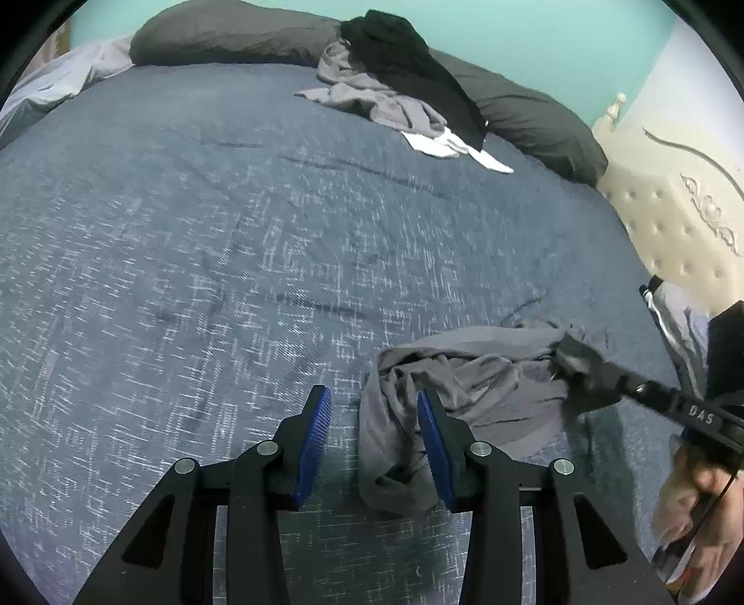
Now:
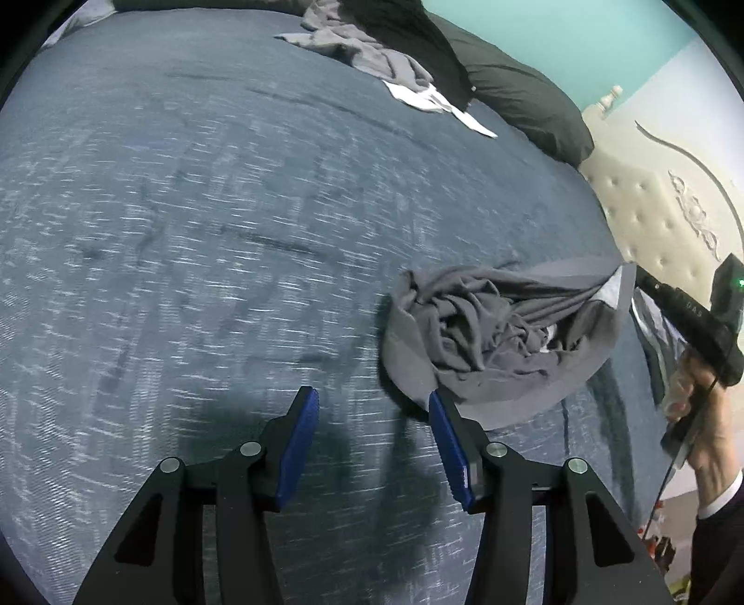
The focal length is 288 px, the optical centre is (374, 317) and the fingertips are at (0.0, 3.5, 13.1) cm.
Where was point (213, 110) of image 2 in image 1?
[253, 182]
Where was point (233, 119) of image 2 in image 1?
[273, 191]
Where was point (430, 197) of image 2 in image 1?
[453, 249]
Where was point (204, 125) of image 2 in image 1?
[248, 199]
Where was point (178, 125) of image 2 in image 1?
[224, 199]
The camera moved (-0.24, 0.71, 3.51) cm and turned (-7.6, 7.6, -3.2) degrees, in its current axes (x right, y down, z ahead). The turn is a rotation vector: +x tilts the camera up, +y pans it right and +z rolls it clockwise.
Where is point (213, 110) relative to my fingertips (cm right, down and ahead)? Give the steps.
In image 1: (253, 182)
Lens distortion: too large to triangulate
Depth by eye ≈ 16.4 cm
Right of the camera ≈ -13.4 cm
Down from the camera ≈ -17.2 cm
Offset = (right, down, depth) − fingertips = (-13.4, -17.2, 16.4) − (0.0, 3.5, 13.1) = (-13.4, -20.7, 3.3) cm
Between the fingers? no
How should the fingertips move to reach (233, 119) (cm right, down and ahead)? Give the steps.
In image 1: (273, 191)
Lens distortion: too large to triangulate
Depth by eye ≈ 17.0 cm
Right of the camera ≈ -11.3 cm
Down from the camera ≈ -16.0 cm
Offset = (right, down, depth) − fingertips = (-11.3, -16.0, 17.0) − (0.0, 3.5, 13.1) = (-11.3, -19.5, 3.9) cm
Between the fingers? no
